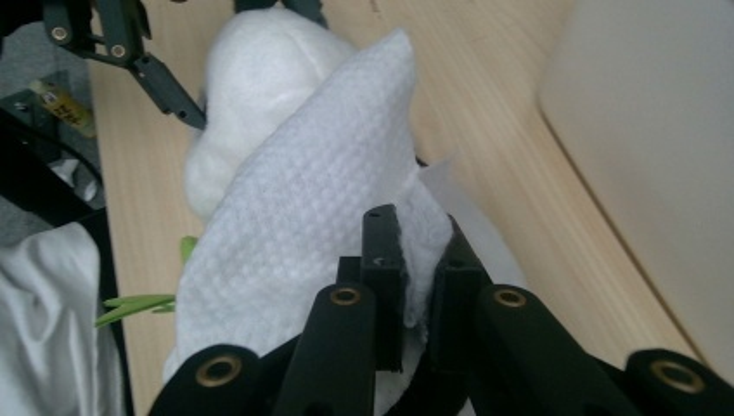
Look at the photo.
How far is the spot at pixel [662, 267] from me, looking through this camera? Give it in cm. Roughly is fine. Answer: 21 cm
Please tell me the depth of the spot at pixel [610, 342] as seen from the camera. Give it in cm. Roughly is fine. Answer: 22 cm
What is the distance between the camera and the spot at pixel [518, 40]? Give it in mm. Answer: 313 mm
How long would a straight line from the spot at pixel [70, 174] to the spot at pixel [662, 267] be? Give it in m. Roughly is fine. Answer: 1.33 m
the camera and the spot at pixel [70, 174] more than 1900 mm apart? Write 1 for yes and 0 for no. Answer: 0
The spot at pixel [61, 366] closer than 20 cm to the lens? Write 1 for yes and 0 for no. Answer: 0
